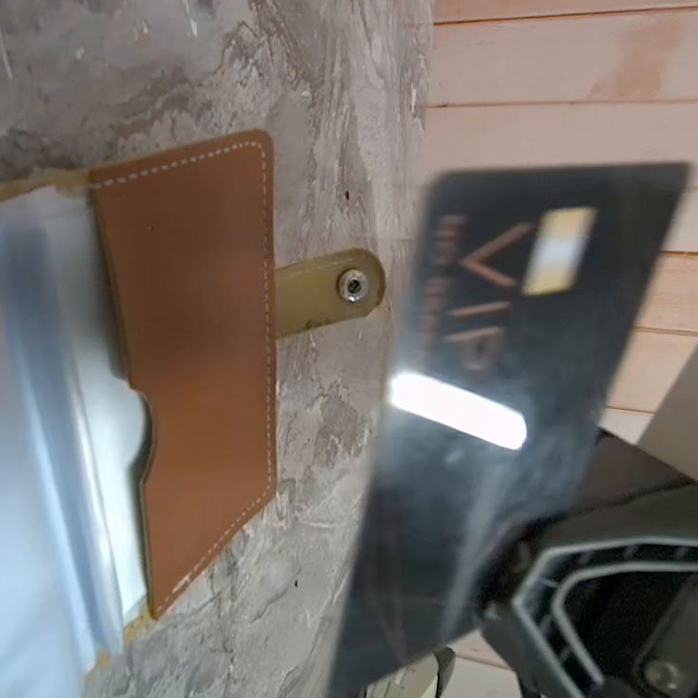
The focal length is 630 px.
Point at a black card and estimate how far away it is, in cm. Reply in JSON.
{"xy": [536, 244], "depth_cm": 8.1}
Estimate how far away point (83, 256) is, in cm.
11.7
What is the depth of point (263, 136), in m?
0.156
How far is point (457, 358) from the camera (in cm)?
8.3
